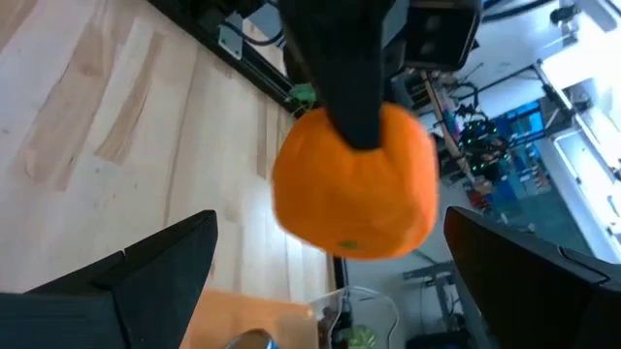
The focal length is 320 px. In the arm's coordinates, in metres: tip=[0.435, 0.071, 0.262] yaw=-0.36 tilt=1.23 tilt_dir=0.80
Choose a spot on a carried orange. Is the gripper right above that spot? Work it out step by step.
Carried orange: pixel (354, 184)
Where the gripper would land: (64, 337)
Error right in the picture: about -0.002 m
Error up in the picture: about 0.011 m
Picture right, in the arm's axes = (cos(yaw), sin(yaw)) = (cos(-0.36), sin(-0.36)) = (0.936, -0.352)
Picture up, in the arm's axes = (-sin(yaw), cos(yaw)) = (0.352, 0.936)
Move = error right * picture right + error up * picture up = -0.002 * (0.936, -0.352) + 0.011 * (0.352, 0.936) = (0.002, 0.011) m
Goal = tip + move = (0.435, 0.071) + (0.002, 0.011) = (0.437, 0.082) m
Distance to move = sqrt(0.002^2 + 0.011^2) = 0.011 m
Lined up (within 0.02 m)? 0.011 < 0.02, so yes
